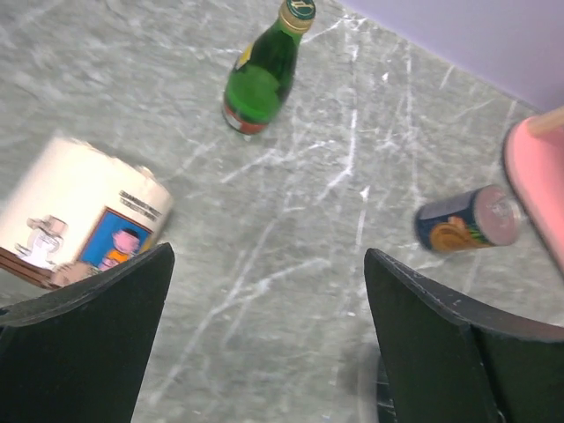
Q1. Measuring horizontal pixel position from the image's left edge, is the green bottle near (x=261, y=77) farther from that edge than the cartoon-printed wrapper?
A1. yes

Q2. Suppose each object is pasted where the other one was. Is the cartoon-printed wrapper now to the left or right of the green bottle near (x=261, y=77)?
A2. right

Q3. Using top-left origin pixel coordinates, which of the green bottle near (x=261, y=77) or the cartoon-printed wrapper has the minimum vertical coordinate?
A3. the green bottle

Q4. Cropping away the lower part of the picture bit by bit, which of the green bottle near (x=261, y=77) or the cartoon-printed wrapper is the last to remain?
A4. the green bottle

